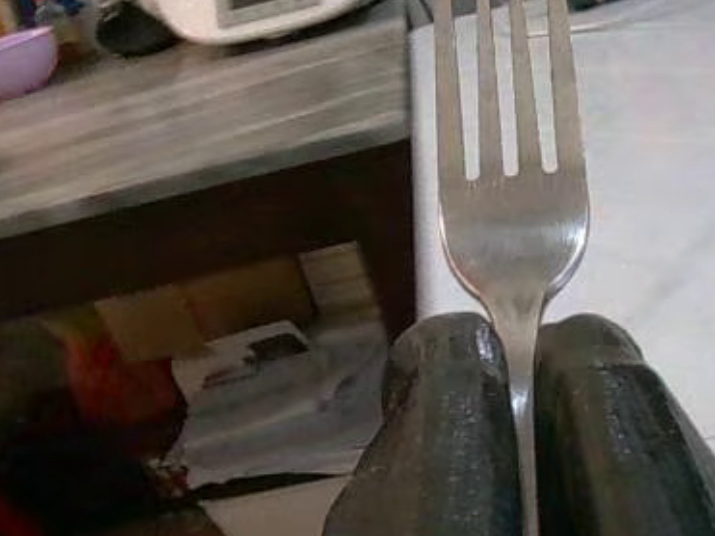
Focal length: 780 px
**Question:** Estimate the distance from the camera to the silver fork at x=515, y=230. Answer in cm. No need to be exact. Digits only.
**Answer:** 11

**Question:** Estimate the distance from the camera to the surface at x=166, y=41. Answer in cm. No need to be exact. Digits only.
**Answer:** 111

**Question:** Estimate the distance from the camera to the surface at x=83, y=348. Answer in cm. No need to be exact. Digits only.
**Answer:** 127

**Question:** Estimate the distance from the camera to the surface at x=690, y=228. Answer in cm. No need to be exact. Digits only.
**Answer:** 30

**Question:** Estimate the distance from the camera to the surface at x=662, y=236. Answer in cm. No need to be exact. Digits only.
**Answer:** 30

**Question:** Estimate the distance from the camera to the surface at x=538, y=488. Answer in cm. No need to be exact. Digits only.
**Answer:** 7

